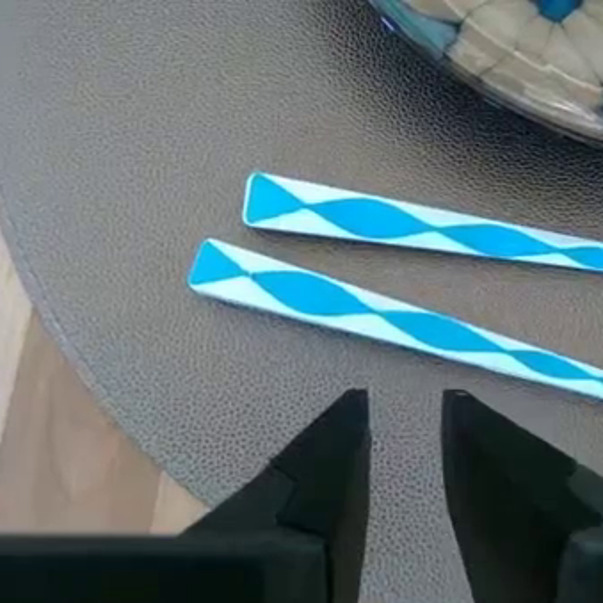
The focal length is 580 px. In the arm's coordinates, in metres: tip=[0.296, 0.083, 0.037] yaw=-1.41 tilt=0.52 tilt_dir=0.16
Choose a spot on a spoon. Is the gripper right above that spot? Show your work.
Spoon: at (410, 329)
Spot straight below the gripper: (393, 417)
Offset right in the picture ~ 0.004 m
Offset up in the picture ~ 0.024 m
Picture right, in the arm's axes = (cos(yaw), sin(yaw)) = (cos(-1.41), sin(-1.41)) = (0.160, -0.987)
Picture up, in the arm's axes = (-sin(yaw), cos(yaw)) = (0.987, 0.160)
Move = offset right * picture right + offset up * picture up = 0.004 * (0.160, -0.987) + 0.024 * (0.987, 0.160) = (0.024, 0.000) m
Target = tip + move = (0.296, 0.083) + (0.024, 0.000) = (0.320, 0.083) m
Length of the move = sqrt(0.024**2 + 0.000**2) = 0.024 m
Lined up (within 0.02 m)? 0.024 >= 0.02, so no
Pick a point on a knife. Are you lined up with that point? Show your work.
Knife: at (447, 232)
Spot straight below the gripper: (393, 417)
Offset right in the picture ~ 0.015 m
Offset up in the picture ~ 0.051 m
Picture right, in the arm's axes = (cos(yaw), sin(yaw)) = (cos(-1.41), sin(-1.41)) = (0.160, -0.987)
Picture up, in the arm's axes = (-sin(yaw), cos(yaw)) = (0.987, 0.160)
Move = offset right * picture right + offset up * picture up = 0.015 * (0.160, -0.987) + 0.051 * (0.987, 0.160) = (0.053, -0.007) m
Target = tip + move = (0.296, 0.083) + (0.053, -0.007) = (0.349, 0.076) m
Length of the move = sqrt(0.053**2 + (-0.007)**2) = 0.053 m
Lined up (within 0.02 m)? 0.053 >= 0.02, so no
